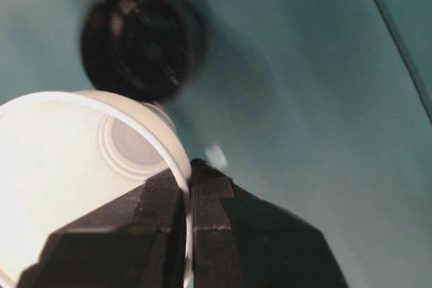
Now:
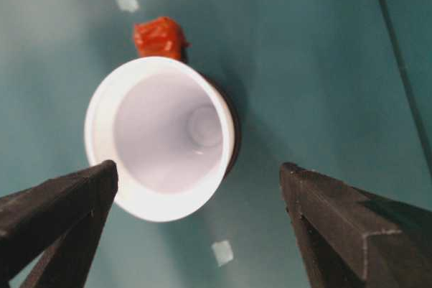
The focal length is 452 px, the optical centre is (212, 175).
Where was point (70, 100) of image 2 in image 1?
[56, 41]
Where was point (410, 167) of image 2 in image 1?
[379, 46]
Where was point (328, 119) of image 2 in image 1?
[289, 13]
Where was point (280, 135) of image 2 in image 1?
[247, 37]
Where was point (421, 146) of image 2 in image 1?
[386, 22]
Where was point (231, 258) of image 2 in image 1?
[224, 160]
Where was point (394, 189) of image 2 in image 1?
[366, 70]
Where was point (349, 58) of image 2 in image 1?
out of view
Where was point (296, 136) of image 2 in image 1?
[262, 35]
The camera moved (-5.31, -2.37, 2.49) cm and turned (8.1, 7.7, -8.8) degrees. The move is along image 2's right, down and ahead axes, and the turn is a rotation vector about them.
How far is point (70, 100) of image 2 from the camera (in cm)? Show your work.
In image 1: (56, 41)
Lens distortion: small
With the camera's turn undone = (56, 41) rotated by (-8.1, -7.7, 8.8) degrees = (10, 76)
Parallax in x = 10 - 70 = -60 px
Pixels from centre = 10 - 212 = -202 px
Depth = (focal length * move right - pixels from centre * move ahead) / parallax = (452 * (-5.31) - (-202) * 2.49) / (-60) = (-2400.12 - (-502.98)) / (-60) = -1897.14 / (-60) = 31.6 cm
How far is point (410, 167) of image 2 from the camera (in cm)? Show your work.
In image 1: (379, 46)
Lens distortion: small
With the camera's turn undone = (379, 46) rotated by (-8.1, -7.7, 8.8) degrees = (321, 137)
Parallax in x = 321 - 410 = -89 px
Pixels from centre = 321 - 212 = 109 px
Depth = (focal length * move right - pixels from centre * move ahead) / parallax = (452 * (-5.31) - 109 * 2.49) / (-89) = (-2400.12 - 271.41) / (-89) = -2671.53 / (-89) = 30.0 cm
